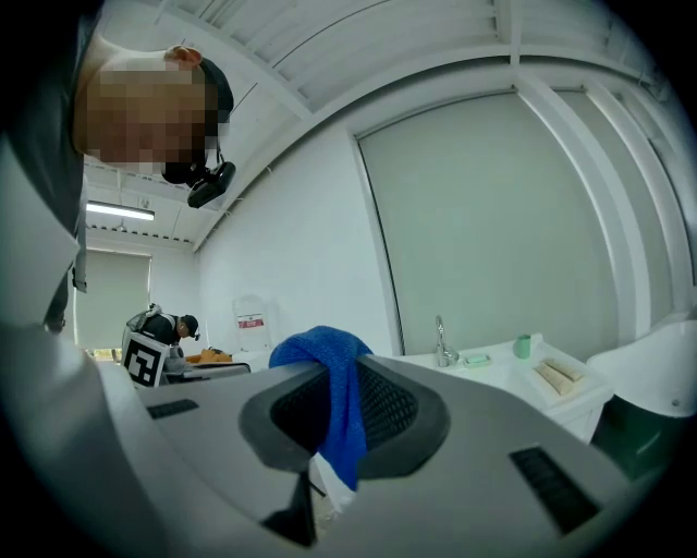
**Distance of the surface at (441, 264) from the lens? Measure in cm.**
91.0 centimetres

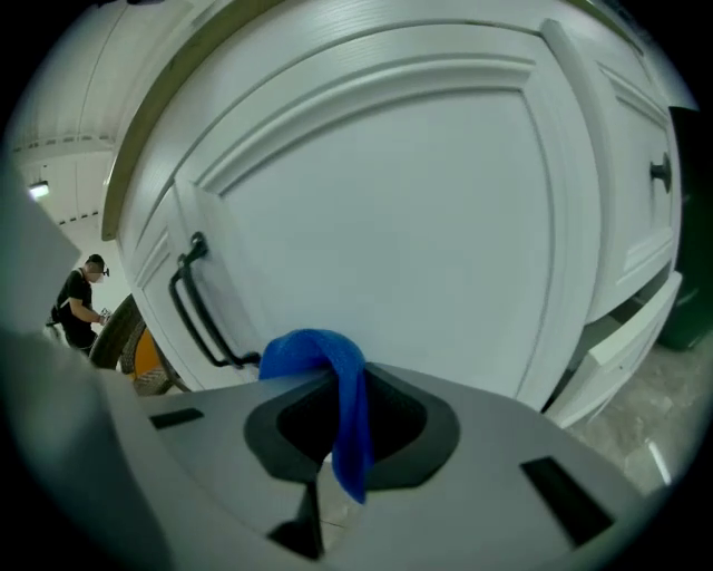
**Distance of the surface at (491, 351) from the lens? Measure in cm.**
9.8 centimetres

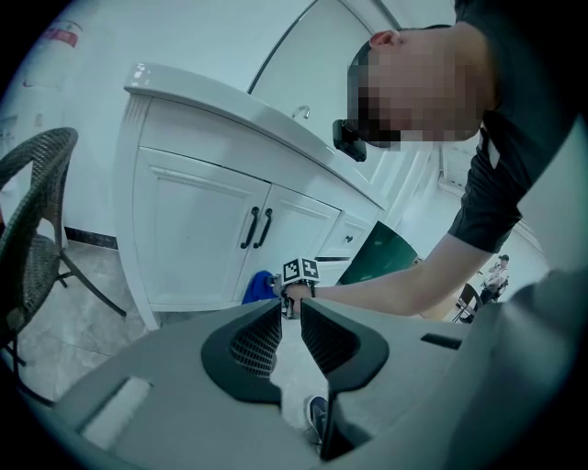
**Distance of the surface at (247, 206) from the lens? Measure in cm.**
32.3 centimetres

